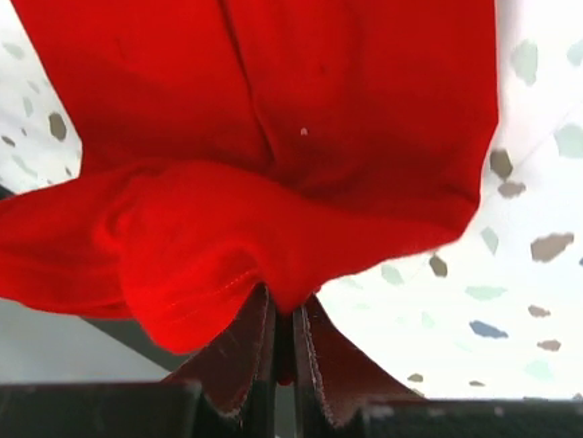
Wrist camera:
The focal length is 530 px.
Give me the range from the camera to pixel (x=339, y=96).
=> 212 mm.
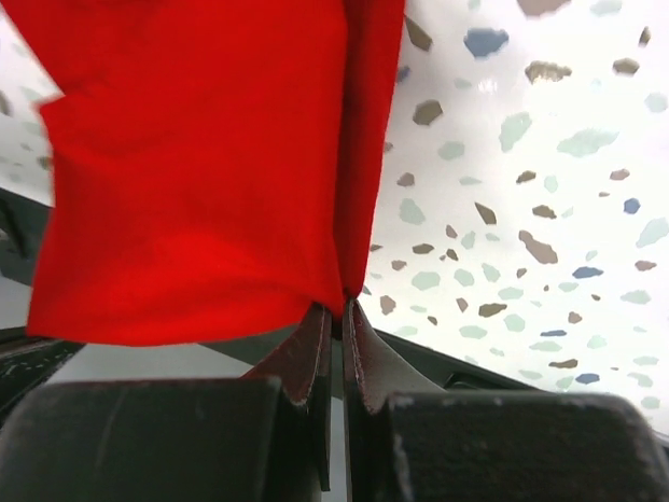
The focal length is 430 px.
Give me the range from the camera to pixel (x=258, y=59).
=> 223 mm.
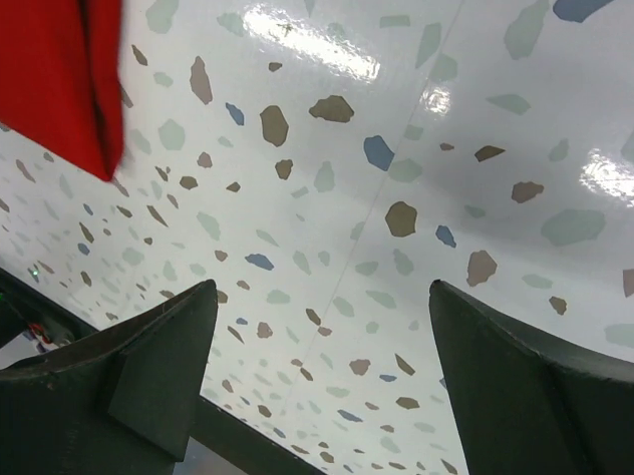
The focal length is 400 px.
Give me the range from the camera to pixel (x=376, y=378).
=> 253 mm.
